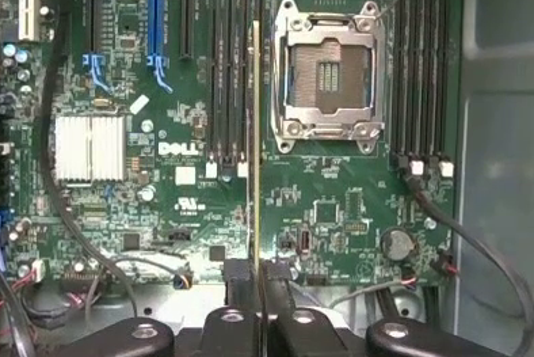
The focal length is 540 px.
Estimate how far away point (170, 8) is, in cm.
35.8
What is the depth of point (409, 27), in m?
0.363
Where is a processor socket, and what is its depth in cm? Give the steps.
Pixel: (325, 83)
Endpoints: (327, 14), (327, 139)
Size in the image = 139 - 14 = 125 px
Real size: about 8.4 cm
Distance from the camera = focal length * real size / size in the image = 540 * 8.4 / 125 = 36.3 cm
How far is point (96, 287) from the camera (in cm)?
36.1
